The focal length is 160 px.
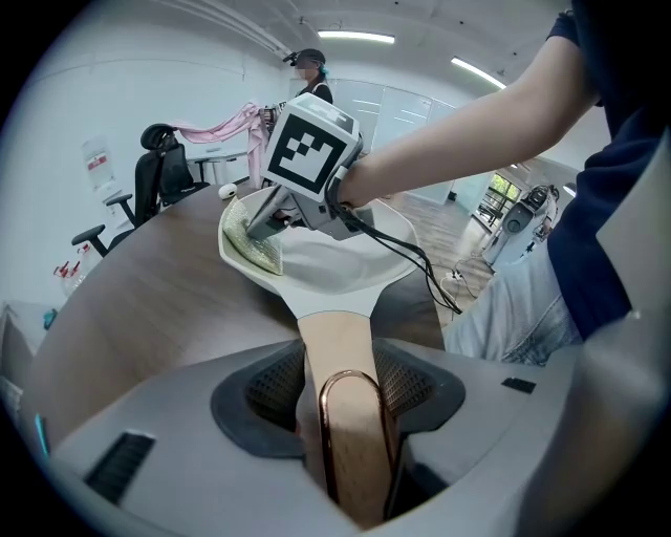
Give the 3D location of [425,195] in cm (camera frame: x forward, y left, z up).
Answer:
(378.0, -240.9, 189.9)

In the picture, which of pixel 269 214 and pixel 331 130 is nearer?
pixel 331 130

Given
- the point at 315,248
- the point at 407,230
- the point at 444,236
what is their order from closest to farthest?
1. the point at 407,230
2. the point at 315,248
3. the point at 444,236

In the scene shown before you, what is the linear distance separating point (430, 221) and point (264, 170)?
2.996 metres

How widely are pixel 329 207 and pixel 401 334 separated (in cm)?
18.9

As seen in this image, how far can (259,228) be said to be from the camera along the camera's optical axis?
0.645ft

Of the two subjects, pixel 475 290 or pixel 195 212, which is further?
pixel 475 290

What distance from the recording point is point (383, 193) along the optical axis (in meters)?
0.177

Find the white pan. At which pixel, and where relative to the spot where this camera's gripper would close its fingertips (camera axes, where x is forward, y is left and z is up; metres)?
(356,276), offset (0.160, -0.028, 0.035)

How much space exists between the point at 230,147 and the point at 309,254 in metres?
3.536

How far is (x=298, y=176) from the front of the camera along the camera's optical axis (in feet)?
0.404

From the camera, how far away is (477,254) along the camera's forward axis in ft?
6.347

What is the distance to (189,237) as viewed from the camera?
0.931 ft

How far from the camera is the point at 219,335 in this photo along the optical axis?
16.7 centimetres

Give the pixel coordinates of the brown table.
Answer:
(158, 305)

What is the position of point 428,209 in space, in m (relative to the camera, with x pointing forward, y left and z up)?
(3.006, -1.958, 1.200)

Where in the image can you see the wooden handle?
(338,341)

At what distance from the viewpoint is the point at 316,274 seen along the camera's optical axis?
0.264 m

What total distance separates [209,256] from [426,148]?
0.375m

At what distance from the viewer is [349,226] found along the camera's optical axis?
20.0 centimetres
